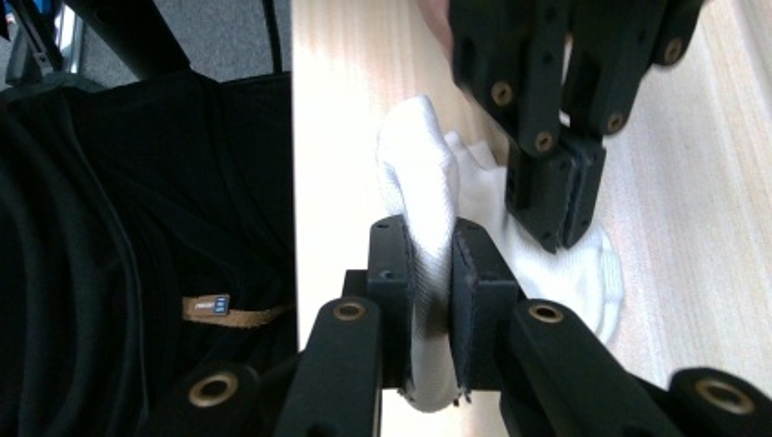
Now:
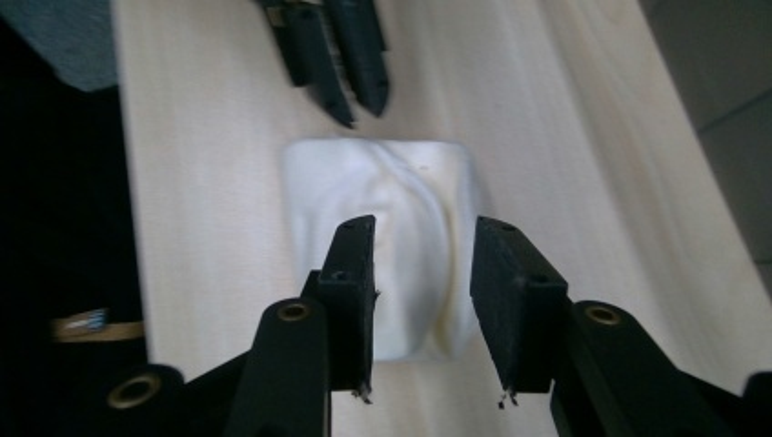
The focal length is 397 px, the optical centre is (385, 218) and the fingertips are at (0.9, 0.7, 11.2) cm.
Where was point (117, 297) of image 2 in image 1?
[241, 285]
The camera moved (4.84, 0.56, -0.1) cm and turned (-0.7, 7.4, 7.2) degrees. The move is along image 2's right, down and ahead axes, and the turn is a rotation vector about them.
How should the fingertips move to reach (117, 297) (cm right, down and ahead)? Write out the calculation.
Match in image 1: (241, 285)
Lens distortion: small
Without the rotation = (241, 285) rotated by (0.7, -7.4, -7.2) degrees = (190, 305)
Shift in x = 190 - 117 = 73 px
Pixels from centre = 190 - 385 = -195 px
Depth = (focal length · move right - pixels from centre · move ahead) / shift = (397 · 4.84 - (-195) · (-0.1)) / 73 = (1921.48 - 19.5) / 73 = 1901.98 / 73 = 26.1 cm
Right of the camera ≈ -17.8 cm
Down from the camera ≈ 5.3 cm
Offset = (right, down, depth) - fingertips = (-17.8, 5.3, 26.1) - (0.9, 0.7, 11.2) = (-18.7, 4.6, 14.9) cm
Is that point where the fingertips would close? no
